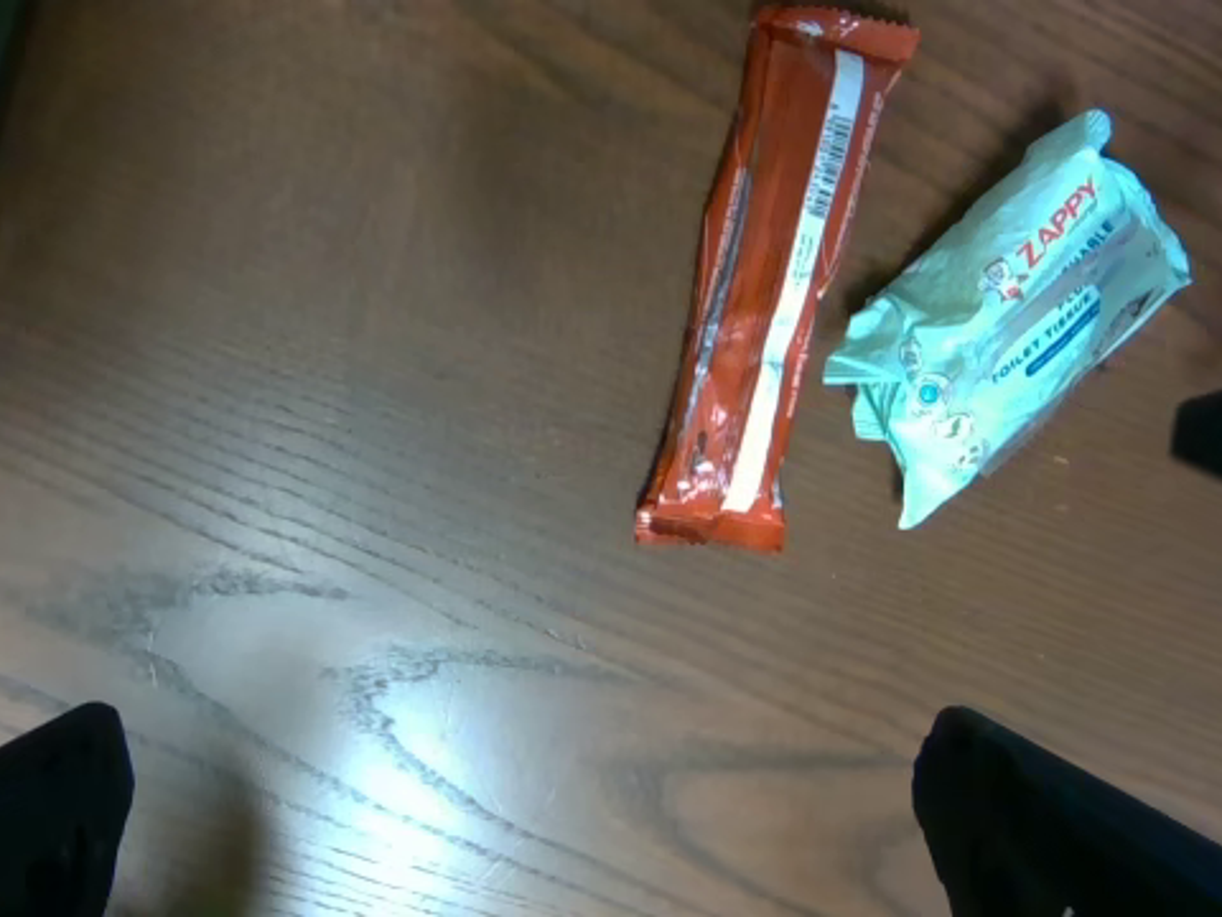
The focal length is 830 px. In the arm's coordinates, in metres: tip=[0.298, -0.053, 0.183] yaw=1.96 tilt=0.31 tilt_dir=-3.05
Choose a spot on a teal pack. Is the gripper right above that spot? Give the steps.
Teal pack: pixel (1055, 268)
Where the gripper would land: (463, 468)
Error right in the picture: about 0.174 m
Error up in the picture: about 0.068 m
Picture right, in the arm's axes = (cos(yaw), sin(yaw)) = (cos(1.96), sin(1.96)) = (-0.379, 0.925)
Picture up, in the arm's axes = (-sin(yaw), cos(yaw)) = (-0.925, -0.379)
Move = error right * picture right + error up * picture up = 0.174 * (-0.379, 0.925) + 0.068 * (-0.925, -0.379) = (-0.129, 0.135) m
Goal = tip + move = (0.298, -0.053) + (-0.129, 0.135) = (0.169, 0.082) m
Length of the move = sqrt((-0.129)^2 + 0.135^2) = 0.187 m
Lined up (within 0.02 m)? 0.187 >= 0.02, so no
